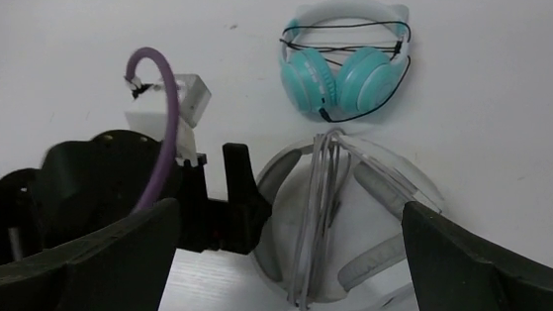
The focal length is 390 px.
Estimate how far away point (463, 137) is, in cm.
48.6
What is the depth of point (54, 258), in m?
0.087
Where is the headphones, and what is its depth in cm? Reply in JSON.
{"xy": [369, 77], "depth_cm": 45.9}
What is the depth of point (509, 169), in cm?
46.0
